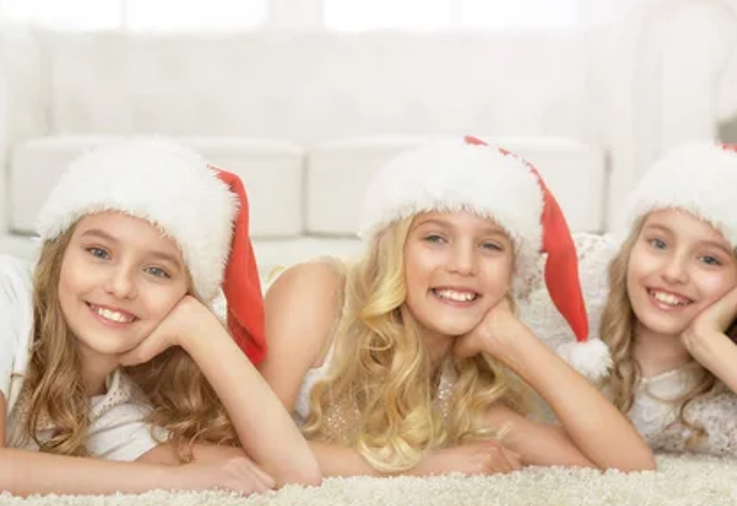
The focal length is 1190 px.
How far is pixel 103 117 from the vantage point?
2929 millimetres

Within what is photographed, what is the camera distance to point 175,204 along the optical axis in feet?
4.15

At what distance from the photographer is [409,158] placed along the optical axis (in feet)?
4.79

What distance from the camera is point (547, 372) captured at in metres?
1.35

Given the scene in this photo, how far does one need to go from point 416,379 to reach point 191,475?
0.31 meters

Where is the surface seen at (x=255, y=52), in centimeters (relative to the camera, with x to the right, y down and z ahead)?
(-28, -49, 293)

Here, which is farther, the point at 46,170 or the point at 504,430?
the point at 46,170

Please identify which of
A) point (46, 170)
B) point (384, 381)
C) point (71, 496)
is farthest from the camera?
point (46, 170)

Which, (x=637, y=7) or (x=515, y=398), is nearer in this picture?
(x=515, y=398)

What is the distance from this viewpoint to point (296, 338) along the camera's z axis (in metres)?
1.38

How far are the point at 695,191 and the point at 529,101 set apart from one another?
1431 millimetres

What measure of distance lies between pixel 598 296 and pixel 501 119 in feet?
4.33

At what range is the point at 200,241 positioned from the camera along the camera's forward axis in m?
1.27

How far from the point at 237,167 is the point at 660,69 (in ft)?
2.99

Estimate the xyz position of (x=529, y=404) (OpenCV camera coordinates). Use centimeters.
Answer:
(21, 20, 156)

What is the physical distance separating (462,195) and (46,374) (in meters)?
0.51

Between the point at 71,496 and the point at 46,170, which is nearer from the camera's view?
the point at 71,496

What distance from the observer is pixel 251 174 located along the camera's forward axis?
2.41m

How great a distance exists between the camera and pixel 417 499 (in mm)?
1126

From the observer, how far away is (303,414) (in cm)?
145

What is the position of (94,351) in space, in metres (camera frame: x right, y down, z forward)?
(-0.30, 0.11, 1.29)

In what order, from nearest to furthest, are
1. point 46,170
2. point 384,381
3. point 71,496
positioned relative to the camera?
1. point 71,496
2. point 384,381
3. point 46,170

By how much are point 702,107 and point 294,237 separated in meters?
0.90
